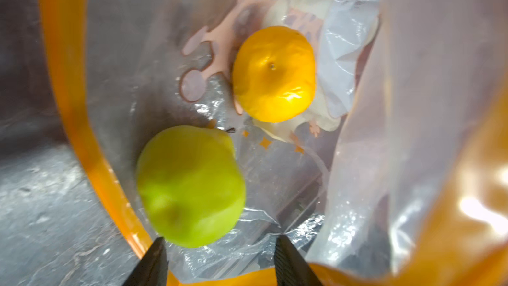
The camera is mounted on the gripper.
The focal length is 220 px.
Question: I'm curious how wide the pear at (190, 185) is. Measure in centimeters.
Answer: Somewhere near 6.5 centimeters.

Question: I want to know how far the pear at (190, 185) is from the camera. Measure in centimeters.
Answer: It's about 12.8 centimeters away.

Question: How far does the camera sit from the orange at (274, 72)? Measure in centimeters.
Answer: Estimated at 17.5 centimeters.

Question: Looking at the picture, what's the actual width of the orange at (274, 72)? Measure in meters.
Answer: Looks like 0.070 meters.

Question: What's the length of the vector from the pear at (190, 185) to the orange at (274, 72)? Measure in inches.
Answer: roughly 4.2 inches

